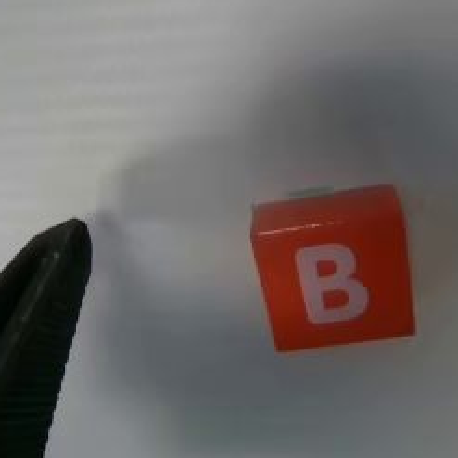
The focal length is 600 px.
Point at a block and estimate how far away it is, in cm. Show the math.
Pixel: (325, 238)
Endpoints: (323, 195), (344, 344)
Size in pixels = sqrt((344 - 323)**2 + (344 - 195)**2) = 150 px
Actual size ~ 3.1 cm
Distance from the camera = focal length * actual size / size in pixels = 600 * 3.1 / 150 = 12.4 cm
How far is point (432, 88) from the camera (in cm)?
11.8
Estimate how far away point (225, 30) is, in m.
0.116
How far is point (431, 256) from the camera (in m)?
0.133
